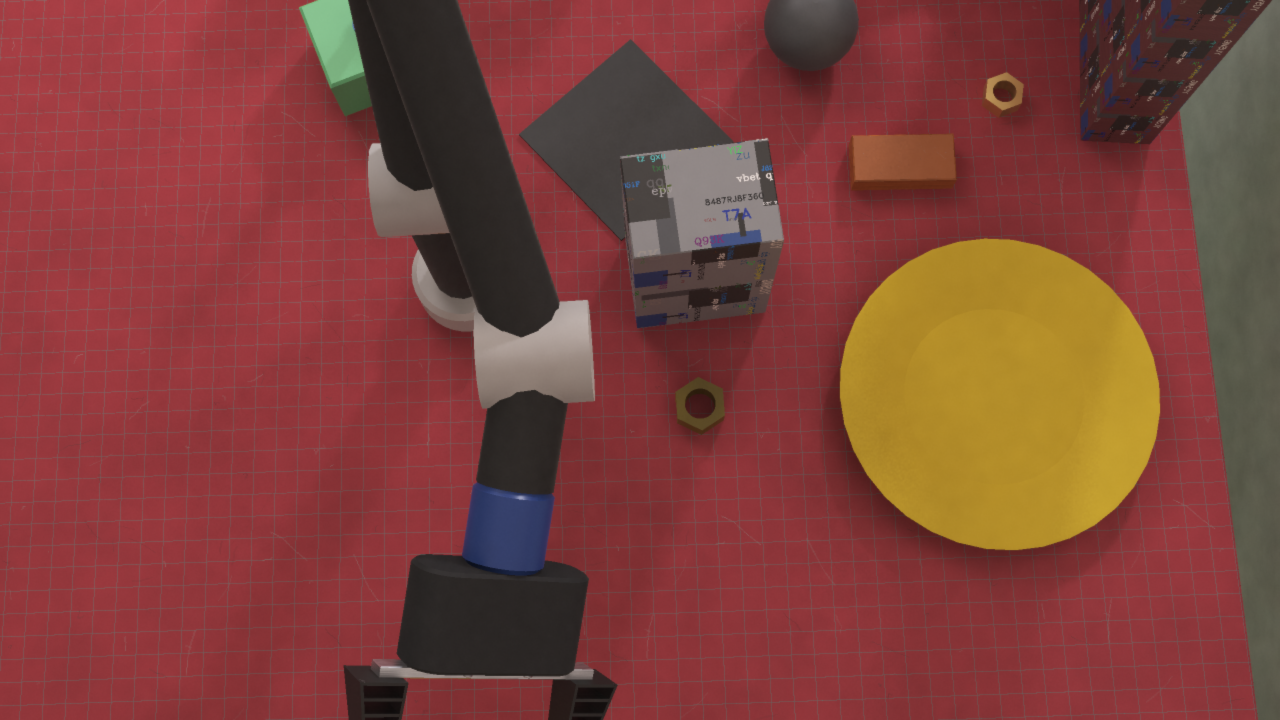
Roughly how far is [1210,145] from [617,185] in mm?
795

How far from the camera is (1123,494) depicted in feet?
3.237

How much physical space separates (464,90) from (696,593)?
41.7cm

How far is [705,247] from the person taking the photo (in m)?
0.883

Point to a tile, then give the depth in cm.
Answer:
(616, 127), 107.1 cm

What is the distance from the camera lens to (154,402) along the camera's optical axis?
3.379 feet

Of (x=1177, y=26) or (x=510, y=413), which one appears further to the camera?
(x=1177, y=26)

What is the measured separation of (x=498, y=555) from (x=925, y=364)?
1.276ft

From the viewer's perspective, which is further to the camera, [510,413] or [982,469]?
[982,469]

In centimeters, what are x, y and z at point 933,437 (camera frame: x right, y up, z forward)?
(20.0, -5.3, 101.4)

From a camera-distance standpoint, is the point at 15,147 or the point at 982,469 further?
the point at 15,147

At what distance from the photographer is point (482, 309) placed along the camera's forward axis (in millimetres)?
756

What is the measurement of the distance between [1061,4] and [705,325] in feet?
1.176

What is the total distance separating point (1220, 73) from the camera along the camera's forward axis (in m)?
1.524

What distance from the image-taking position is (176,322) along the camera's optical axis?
104.3cm

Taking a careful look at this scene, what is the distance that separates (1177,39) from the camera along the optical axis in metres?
0.907

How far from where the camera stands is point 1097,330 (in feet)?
3.352

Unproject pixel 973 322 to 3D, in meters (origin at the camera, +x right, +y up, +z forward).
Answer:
(0.231, 0.026, 1.032)

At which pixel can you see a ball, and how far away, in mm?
(811, 31), 1025 mm
